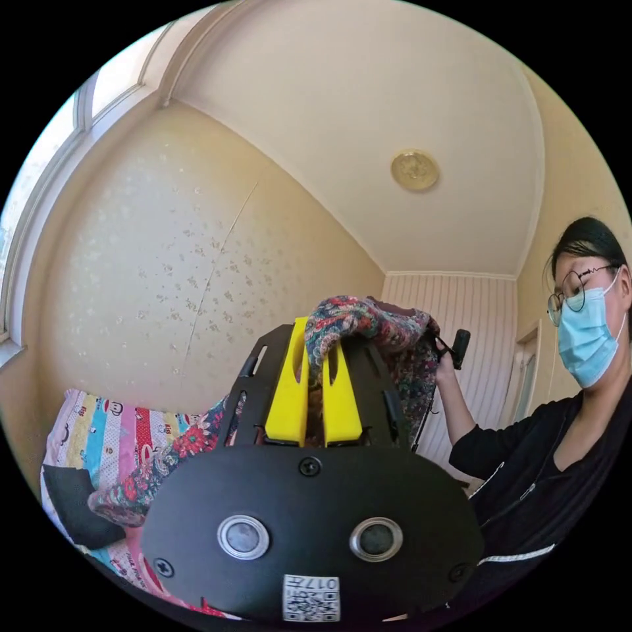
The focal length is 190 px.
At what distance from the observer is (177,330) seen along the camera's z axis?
3.864ft

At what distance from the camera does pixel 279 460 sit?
0.157 ft

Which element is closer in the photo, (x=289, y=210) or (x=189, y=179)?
(x=189, y=179)

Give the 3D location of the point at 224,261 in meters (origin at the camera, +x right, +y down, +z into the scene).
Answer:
(-0.802, -0.525, 1.416)

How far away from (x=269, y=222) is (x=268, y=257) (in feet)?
1.20

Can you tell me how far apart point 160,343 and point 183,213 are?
1032mm

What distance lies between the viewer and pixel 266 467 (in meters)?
0.05

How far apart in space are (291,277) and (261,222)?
65.1cm

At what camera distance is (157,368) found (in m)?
1.06

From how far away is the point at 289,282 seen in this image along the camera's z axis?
6.322 feet

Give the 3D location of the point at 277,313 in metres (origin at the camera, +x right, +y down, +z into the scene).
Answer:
(-0.416, -0.097, 1.838)

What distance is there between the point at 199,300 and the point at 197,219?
2.224 ft

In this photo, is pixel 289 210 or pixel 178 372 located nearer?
pixel 178 372

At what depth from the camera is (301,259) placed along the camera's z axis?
2020 millimetres

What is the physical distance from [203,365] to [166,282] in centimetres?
72.8

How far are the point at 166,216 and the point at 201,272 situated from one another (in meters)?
0.56

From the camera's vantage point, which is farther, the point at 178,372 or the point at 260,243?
the point at 260,243

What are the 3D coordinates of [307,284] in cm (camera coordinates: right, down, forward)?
(-12.7, -44.4, 210.3)

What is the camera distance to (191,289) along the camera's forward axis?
1239mm

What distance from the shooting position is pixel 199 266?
1.27m

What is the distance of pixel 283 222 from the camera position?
5.896 ft
